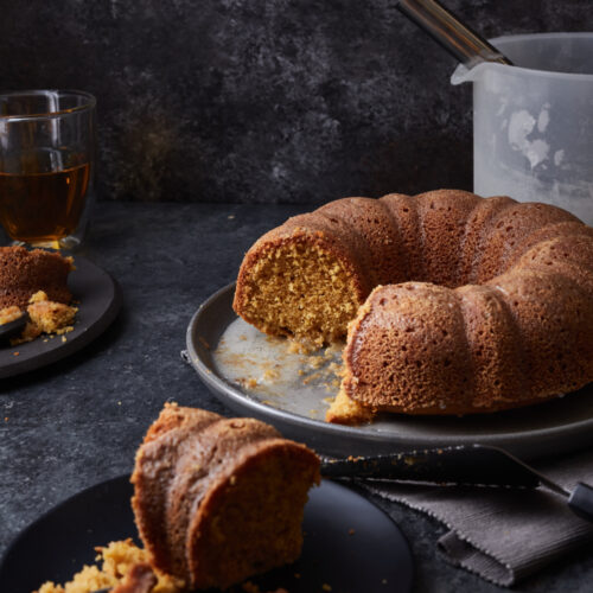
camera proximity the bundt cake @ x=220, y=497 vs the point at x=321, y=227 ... the bundt cake @ x=220, y=497
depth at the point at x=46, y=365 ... 87.8 centimetres
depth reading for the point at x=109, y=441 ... 78.4 centimetres
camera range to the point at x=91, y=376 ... 86.9 centimetres
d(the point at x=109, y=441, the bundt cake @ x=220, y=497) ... 17.1 centimetres
